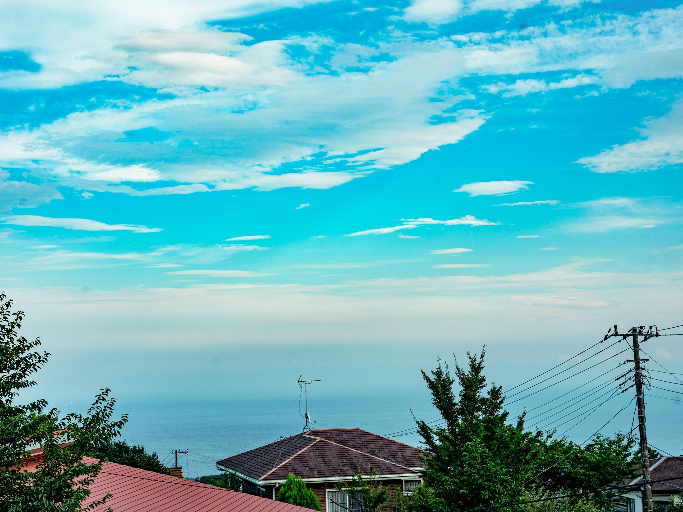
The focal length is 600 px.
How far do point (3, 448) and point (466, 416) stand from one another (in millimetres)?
19034

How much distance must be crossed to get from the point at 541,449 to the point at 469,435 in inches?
293

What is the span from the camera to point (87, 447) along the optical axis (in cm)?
1120

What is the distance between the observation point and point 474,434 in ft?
78.7

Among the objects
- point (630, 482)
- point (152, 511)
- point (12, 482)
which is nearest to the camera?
point (12, 482)

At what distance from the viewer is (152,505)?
1748 cm

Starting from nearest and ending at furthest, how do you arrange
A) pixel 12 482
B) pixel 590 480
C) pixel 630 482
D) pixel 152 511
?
pixel 12 482 → pixel 152 511 → pixel 590 480 → pixel 630 482

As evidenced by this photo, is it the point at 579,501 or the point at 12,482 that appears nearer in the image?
the point at 12,482

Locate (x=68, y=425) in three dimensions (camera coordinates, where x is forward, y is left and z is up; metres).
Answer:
(11.47, 5.21, -3.24)

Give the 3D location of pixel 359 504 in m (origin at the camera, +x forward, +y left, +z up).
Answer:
(29.28, -0.87, -12.11)

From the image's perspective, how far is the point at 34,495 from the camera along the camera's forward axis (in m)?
10.0

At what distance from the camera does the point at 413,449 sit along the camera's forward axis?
36.8 metres

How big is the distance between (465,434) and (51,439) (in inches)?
686

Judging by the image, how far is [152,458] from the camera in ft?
131

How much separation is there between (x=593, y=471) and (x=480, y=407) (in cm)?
923

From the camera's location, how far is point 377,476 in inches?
1214

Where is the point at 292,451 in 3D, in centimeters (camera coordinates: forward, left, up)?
(3400, 278, -1106)

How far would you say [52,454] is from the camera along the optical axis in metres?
10.7

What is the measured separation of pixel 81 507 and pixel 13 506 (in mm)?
1657

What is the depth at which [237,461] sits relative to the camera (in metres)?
36.2

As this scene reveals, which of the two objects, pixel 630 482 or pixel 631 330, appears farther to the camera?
pixel 630 482

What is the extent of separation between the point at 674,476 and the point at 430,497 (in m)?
22.9

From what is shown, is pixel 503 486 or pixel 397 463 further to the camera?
pixel 397 463
